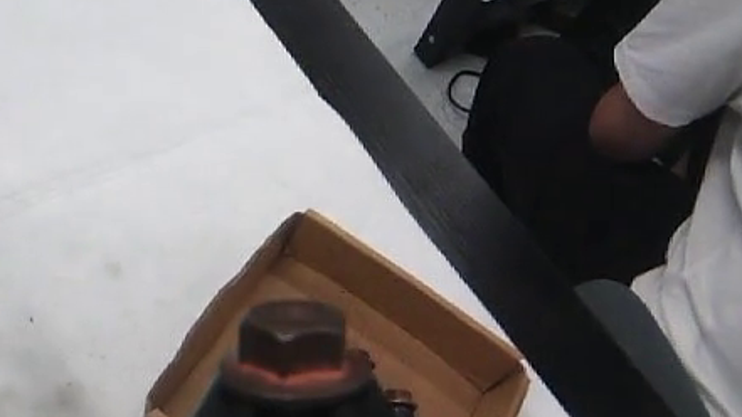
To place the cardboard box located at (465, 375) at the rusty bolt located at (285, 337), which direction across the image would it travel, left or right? Left.
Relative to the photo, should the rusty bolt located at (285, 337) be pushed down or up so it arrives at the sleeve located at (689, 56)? Up.
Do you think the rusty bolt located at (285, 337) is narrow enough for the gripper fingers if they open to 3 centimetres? Yes.
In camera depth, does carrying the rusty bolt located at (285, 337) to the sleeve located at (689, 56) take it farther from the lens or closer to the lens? Farther.
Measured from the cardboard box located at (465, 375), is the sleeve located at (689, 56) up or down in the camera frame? Up.
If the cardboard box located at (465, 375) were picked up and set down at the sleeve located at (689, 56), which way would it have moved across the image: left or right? Right.
